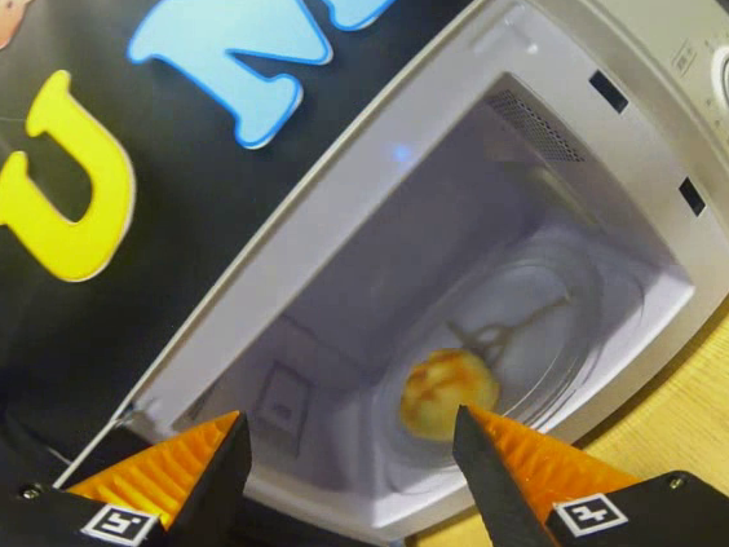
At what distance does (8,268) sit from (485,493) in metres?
0.83

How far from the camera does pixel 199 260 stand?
55.2cm

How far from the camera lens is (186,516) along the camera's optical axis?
79mm

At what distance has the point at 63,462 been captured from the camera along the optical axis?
665mm

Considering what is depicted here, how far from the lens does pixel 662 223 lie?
17.7 cm

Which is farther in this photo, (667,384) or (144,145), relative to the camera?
(144,145)

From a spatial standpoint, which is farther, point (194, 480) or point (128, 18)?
point (128, 18)

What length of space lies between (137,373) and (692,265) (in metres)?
0.74

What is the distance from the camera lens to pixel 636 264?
0.775 ft

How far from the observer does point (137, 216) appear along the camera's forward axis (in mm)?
533

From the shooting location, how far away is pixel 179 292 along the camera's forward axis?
0.57m

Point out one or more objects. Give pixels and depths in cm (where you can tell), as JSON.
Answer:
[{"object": "glass turntable", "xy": [547, 338]}, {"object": "white boxy microwave", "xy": [650, 29], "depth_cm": 11.8}]

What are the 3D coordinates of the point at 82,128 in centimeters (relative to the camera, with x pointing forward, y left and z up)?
(49.5, 42.2, 24.2)

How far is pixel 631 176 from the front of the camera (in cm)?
16.8

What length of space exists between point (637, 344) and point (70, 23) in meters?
0.85

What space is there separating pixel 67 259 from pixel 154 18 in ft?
1.46

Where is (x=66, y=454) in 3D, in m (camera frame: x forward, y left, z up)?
(0.681, 0.649, -0.475)

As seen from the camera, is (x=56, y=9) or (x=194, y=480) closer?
(x=194, y=480)
